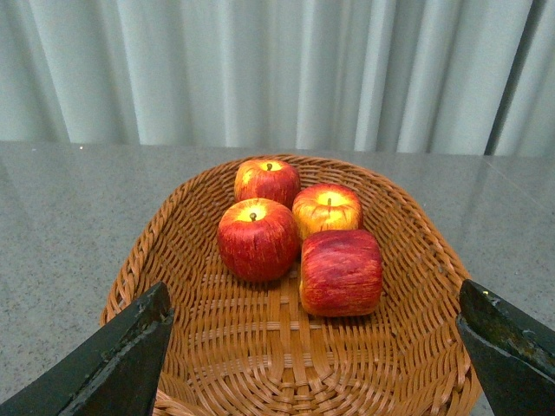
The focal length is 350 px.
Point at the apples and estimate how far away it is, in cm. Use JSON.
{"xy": [257, 239], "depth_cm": 27.4}
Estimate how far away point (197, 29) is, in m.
0.586
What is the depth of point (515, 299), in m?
0.314
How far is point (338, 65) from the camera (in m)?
0.611
